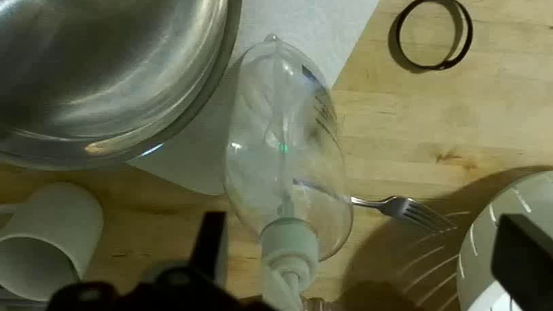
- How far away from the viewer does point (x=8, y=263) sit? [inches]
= 17.6
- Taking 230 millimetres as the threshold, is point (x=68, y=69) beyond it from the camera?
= yes
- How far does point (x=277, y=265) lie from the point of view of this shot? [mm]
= 240
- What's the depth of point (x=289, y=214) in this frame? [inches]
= 10.8
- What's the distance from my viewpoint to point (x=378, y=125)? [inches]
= 18.5
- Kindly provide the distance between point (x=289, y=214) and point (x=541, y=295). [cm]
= 15.4
